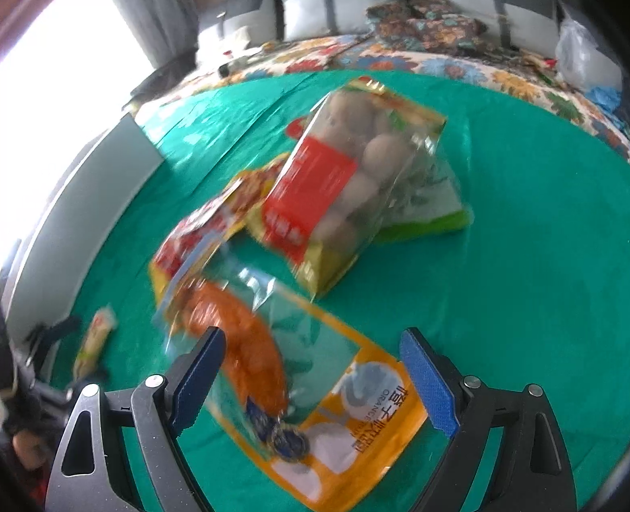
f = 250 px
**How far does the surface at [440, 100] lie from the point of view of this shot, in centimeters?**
Approx. 21.2 cm.

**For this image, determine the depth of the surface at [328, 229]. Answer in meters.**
Approx. 0.123 m.

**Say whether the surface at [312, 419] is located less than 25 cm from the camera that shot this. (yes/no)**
Yes.

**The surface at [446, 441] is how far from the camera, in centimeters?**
Approx. 8.3 cm.

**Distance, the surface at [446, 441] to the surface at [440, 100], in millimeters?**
Approx. 302 mm.

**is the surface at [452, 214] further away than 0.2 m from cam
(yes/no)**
No.

